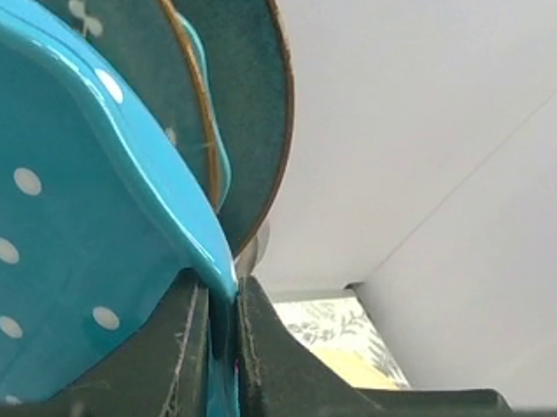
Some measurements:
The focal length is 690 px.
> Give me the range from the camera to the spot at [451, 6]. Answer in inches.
28.6
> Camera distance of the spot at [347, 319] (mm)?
1042
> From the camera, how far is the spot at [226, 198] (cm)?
29.8
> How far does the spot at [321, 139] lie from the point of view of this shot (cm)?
79.6
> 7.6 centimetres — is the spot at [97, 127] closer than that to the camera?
No
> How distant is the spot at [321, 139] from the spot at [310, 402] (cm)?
72.4
